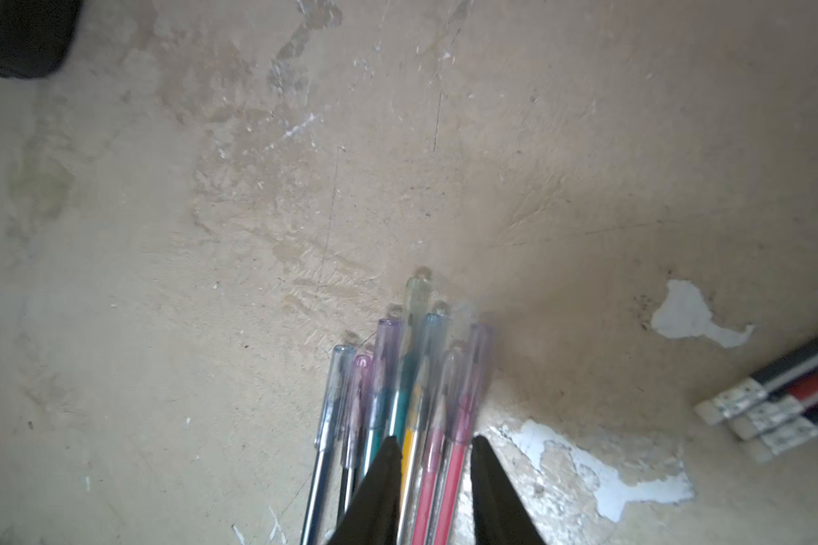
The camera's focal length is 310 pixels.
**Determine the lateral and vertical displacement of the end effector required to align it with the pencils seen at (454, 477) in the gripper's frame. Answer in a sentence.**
Aligning the claw with the pencils seen at (454, 477) in the tool frame takes 0.8 cm right and 4.3 cm down.

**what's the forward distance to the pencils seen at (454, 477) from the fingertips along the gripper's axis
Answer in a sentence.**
The fingertips would draw even with the pencils seen at (454, 477) after a forward move of 2.1 cm.

